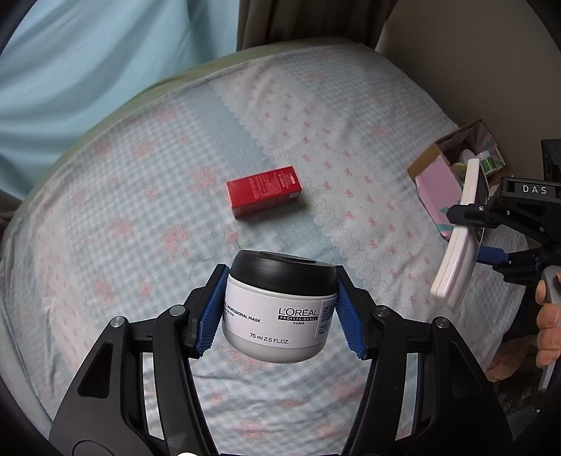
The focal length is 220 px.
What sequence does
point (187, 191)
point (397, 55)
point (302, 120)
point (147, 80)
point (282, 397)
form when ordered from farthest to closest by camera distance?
point (397, 55)
point (147, 80)
point (302, 120)
point (187, 191)
point (282, 397)

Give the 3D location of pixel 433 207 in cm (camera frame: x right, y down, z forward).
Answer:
(29.0, -1.3, 34.0)

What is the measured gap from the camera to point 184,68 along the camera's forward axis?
2.002 feet

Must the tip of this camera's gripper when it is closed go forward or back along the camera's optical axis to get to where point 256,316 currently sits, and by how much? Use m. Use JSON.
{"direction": "back", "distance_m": 0.055}

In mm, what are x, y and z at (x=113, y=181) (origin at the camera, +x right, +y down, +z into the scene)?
(-324, -62, 319)

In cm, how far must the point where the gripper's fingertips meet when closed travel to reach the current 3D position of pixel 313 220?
20.9

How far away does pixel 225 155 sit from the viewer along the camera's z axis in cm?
35.5

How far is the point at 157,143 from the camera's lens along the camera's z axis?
353mm

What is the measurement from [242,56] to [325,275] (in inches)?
23.74

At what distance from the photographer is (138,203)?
1.027ft

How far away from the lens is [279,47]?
0.493m

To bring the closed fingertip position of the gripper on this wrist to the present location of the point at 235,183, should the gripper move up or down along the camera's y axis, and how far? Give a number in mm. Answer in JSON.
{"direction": "up", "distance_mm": 78}

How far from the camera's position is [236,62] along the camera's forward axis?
44.2 cm

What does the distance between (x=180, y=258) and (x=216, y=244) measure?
0.060 metres

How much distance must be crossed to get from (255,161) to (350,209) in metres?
0.176

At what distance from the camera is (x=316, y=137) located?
38.2 cm

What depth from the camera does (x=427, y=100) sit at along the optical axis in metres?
0.475

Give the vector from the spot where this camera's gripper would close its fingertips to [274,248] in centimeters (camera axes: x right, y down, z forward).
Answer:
(-1.1, 1.5, 18.2)

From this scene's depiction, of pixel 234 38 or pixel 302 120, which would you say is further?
pixel 234 38

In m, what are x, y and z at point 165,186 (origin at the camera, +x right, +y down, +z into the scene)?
(-0.198, -0.048, 0.327)

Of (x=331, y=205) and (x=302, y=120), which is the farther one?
(x=302, y=120)

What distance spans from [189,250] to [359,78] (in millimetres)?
566

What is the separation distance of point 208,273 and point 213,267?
0.012 metres

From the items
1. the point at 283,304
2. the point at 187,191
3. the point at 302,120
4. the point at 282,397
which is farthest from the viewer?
the point at 302,120

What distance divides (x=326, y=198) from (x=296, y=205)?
52 millimetres

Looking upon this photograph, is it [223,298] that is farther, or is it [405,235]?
[405,235]

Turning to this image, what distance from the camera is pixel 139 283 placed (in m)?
0.270
